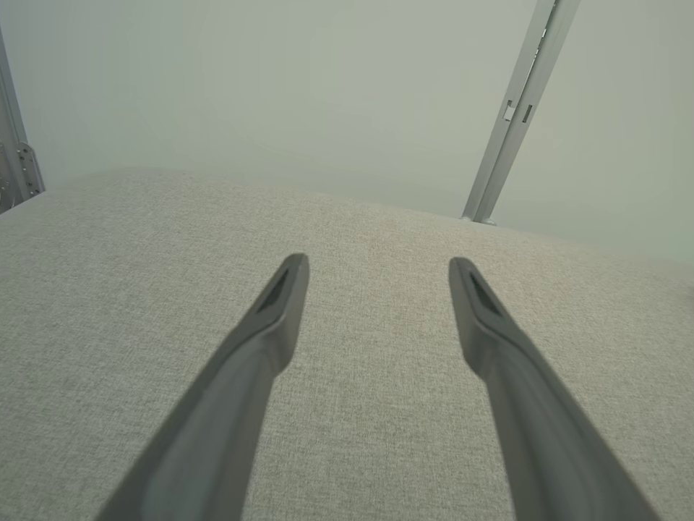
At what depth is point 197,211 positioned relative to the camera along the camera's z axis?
0.346 metres

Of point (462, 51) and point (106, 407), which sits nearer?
point (106, 407)

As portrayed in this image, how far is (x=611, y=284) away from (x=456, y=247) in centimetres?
16.9

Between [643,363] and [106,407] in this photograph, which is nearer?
[106,407]

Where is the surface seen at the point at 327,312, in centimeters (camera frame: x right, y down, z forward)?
(-1.4, 3.8, 26.0)

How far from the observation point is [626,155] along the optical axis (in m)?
0.644

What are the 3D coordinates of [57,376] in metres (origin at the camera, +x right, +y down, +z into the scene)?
(-0.157, 0.063, 0.194)

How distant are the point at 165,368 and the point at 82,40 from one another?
62.1cm

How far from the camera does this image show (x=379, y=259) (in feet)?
1.066

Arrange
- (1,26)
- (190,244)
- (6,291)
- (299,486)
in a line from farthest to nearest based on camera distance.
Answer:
(1,26) → (190,244) → (6,291) → (299,486)

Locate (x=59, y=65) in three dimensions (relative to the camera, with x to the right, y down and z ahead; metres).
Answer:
(-0.472, -0.320, 0.570)

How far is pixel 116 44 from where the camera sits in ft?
1.815

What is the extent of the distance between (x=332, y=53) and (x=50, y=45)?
1.475 ft

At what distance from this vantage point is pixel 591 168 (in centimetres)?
66.4

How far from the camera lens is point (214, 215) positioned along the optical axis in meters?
0.347

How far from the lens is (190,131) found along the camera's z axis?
63.8 cm

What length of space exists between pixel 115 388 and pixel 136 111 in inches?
23.13

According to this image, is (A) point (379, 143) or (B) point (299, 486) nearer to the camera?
(B) point (299, 486)

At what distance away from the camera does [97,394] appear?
0.622ft

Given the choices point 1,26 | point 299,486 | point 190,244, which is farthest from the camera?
point 1,26

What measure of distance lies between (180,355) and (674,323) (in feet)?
1.394

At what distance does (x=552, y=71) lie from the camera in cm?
57.7

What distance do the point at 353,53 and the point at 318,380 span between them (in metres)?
0.552
